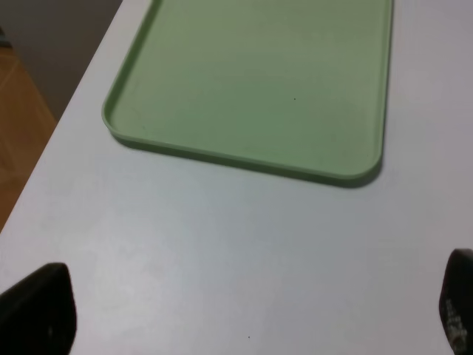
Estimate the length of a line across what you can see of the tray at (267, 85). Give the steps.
Physical size: about 26.7 cm
Opposite edges: (118, 74), (386, 93)
Size in the image = sqrt((386 - 118)^2 + (93 - 74)^2) = 269 px
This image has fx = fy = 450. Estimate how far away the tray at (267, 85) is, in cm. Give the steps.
Distance = focal length * physical size / size in the image = 450 * 26.7 / 269 = 44.7 cm
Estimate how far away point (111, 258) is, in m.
0.364
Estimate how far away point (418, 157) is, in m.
0.411
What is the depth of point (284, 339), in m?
0.331
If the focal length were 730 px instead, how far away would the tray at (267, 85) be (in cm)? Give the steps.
Distance = focal length * physical size / size in the image = 730 * 26.7 / 269 = 72.5 cm
